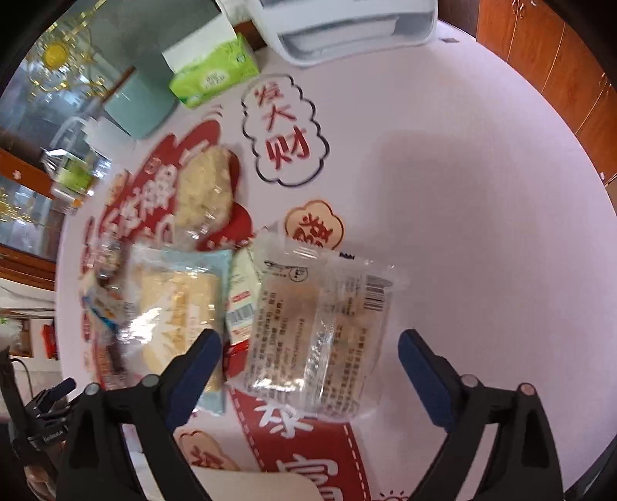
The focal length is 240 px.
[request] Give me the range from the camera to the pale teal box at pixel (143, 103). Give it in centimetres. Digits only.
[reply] 25.3
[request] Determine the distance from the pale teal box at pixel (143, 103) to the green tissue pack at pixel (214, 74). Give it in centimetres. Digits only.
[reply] 14.4
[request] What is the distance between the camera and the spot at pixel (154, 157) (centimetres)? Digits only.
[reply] 28.7
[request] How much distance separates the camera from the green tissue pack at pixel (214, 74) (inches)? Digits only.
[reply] 9.4
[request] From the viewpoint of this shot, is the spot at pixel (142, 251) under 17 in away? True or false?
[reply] True.
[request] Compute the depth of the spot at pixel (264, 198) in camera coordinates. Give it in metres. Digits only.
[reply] 0.208
